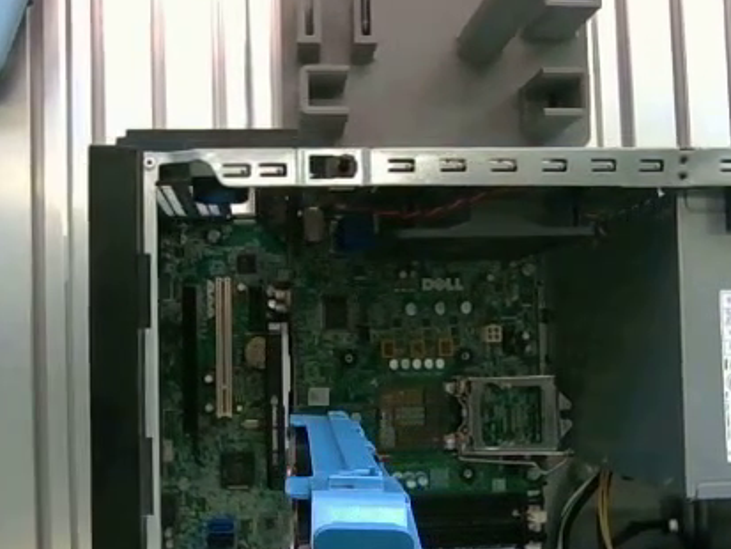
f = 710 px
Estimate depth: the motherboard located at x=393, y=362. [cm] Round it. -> 44 cm
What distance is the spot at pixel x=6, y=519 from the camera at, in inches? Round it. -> 17 in
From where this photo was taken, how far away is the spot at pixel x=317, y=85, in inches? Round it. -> 17 in
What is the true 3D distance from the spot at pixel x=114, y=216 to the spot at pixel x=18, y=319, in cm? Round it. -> 20 cm
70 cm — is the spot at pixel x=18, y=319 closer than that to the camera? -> yes
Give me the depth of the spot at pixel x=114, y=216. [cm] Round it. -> 28 cm
